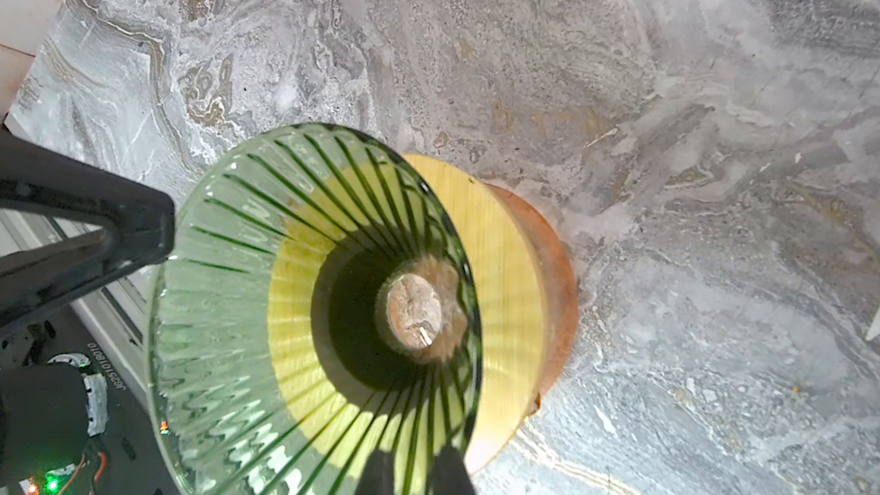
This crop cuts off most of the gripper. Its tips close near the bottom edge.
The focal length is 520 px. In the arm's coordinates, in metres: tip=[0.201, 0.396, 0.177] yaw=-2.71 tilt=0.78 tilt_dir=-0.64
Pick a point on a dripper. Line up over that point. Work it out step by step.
Dripper: at (266, 352)
Going straight down, the gripper lands at: (405, 477)
Gap right in the picture ≈ -0.068 m
Gap up in the picture ≈ 0.014 m
Picture right, in the arm's axes = (cos(yaw), sin(yaw)) = (cos(-2.71), sin(-2.71)) = (-0.908, -0.418)
Picture up, in the arm's axes = (-sin(yaw), cos(yaw)) = (0.418, -0.908)
Move = gap right * picture right + gap up * picture up = -0.068 * (-0.908, -0.418) + 0.014 * (0.418, -0.908) = (0.068, 0.016) m
Goal = tip + move = (0.201, 0.396) + (0.068, 0.016) = (0.269, 0.412) m
Distance to move = sqrt(0.068^2 + 0.016^2) = 0.070 m
Lined up already (within 0.02 m)? 0.070 >= 0.02, so no
